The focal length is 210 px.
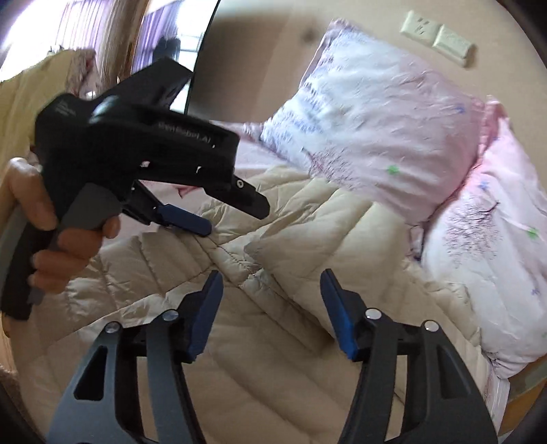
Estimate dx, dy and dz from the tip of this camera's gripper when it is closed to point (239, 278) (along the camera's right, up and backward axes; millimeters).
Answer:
(-29, -13, -55)

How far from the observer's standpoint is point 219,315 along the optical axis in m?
0.150

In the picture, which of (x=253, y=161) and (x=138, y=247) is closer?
(x=138, y=247)

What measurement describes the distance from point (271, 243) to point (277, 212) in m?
0.057

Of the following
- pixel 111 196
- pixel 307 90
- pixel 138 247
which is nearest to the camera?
pixel 111 196

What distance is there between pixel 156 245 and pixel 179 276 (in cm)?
3.6

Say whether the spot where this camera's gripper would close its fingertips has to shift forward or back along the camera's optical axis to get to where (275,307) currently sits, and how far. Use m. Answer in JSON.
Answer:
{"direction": "forward", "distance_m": 0.043}

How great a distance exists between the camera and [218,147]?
96 millimetres

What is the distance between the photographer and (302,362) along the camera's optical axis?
14.0cm

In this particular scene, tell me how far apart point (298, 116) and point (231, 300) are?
37.6 cm

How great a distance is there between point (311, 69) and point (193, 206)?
1.434 ft

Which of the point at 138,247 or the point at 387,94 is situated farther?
the point at 387,94

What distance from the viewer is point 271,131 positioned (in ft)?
1.445

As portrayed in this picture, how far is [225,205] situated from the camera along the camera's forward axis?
0.232 m

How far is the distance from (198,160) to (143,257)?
116mm

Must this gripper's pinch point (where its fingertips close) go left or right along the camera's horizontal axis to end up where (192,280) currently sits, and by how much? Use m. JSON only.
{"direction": "left", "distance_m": 0.068}

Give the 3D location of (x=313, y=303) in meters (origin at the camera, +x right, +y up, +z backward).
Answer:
(0.032, -0.061, -0.150)

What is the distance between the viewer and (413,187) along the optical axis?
0.298m

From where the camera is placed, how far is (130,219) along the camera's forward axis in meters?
0.198

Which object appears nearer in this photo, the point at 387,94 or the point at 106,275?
the point at 106,275

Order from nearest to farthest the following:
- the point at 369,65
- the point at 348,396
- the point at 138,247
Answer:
the point at 348,396 → the point at 138,247 → the point at 369,65

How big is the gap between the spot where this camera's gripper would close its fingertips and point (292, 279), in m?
0.037

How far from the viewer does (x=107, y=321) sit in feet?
0.359

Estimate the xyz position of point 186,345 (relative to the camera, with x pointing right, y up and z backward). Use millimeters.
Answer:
(-31, -45, -63)

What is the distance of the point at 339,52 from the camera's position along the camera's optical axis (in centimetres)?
33.0

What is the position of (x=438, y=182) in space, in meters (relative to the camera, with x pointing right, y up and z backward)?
(0.297, 0.073, -0.281)

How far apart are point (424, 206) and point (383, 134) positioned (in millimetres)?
149
